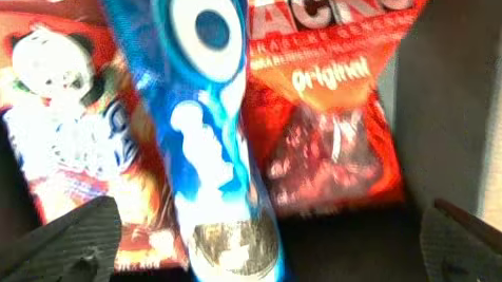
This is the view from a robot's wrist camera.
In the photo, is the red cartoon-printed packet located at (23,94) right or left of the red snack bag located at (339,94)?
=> Left.
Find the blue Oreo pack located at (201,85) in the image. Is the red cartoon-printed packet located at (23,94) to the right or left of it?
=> Left.
